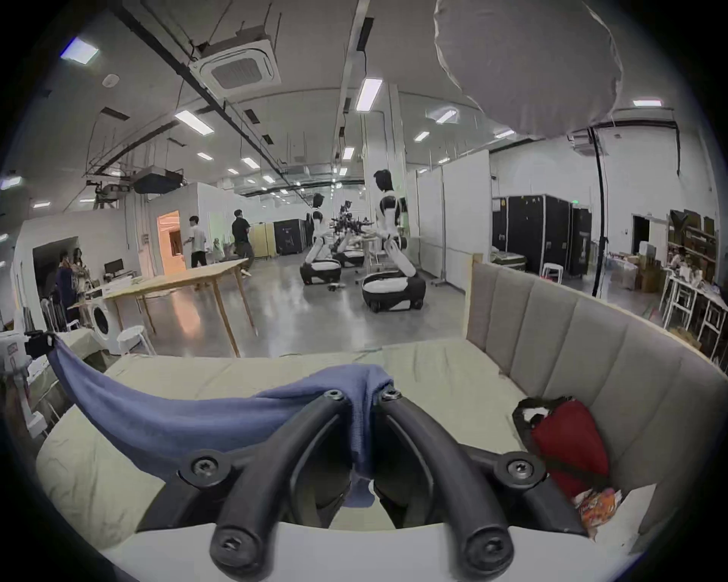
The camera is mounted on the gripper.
1. For this image, determine the depth of the point at (x=549, y=229).
2.45 metres
2. For this image, determine the depth of the point at (x=285, y=111).
4.88 metres
3. For this image, determine the depth of the point at (x=411, y=329).
1.97 metres
4. For this image, determine the depth of the point at (x=488, y=224).
1.99 metres
5. For this image, determine the depth of the point at (x=300, y=271).
3.56 metres
